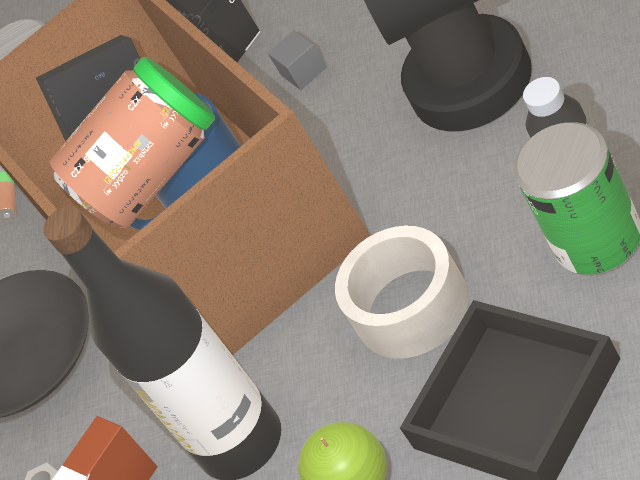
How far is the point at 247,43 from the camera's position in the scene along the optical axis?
1852 mm

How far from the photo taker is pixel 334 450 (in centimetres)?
144.5

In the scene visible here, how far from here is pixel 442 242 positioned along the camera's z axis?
5.070 ft

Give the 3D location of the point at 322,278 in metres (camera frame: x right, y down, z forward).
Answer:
(0.002, 0.033, 1.638)

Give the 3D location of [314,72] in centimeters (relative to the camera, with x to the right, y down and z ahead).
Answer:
(-0.5, -15.6, 178.9)

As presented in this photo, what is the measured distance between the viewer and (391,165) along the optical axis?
5.534ft

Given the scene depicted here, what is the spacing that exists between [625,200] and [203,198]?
0.331m

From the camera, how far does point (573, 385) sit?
146.8 centimetres

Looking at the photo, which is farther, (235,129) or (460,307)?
(235,129)

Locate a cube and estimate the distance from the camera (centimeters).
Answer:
(297, 60), 176.9 centimeters

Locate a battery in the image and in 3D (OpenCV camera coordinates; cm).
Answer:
[7, 197], at (-30.0, -4.1, 183.8)

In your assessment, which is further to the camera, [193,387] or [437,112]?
[437,112]

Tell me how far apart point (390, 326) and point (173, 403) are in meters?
0.186

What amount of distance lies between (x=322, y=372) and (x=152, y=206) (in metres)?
0.286

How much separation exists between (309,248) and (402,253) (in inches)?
3.21

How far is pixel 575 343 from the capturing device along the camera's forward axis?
4.832 feet

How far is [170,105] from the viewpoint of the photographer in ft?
5.165

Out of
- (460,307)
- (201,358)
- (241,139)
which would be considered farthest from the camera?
(241,139)

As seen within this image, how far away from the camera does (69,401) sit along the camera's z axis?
1.670 metres
